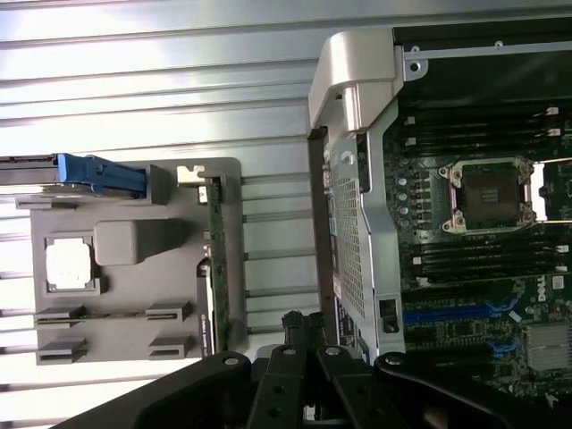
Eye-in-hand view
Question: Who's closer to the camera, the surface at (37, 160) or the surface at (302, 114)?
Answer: The surface at (37, 160).

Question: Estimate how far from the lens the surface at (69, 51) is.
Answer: 36.6 cm.

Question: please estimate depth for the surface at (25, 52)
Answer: 36.6 cm.

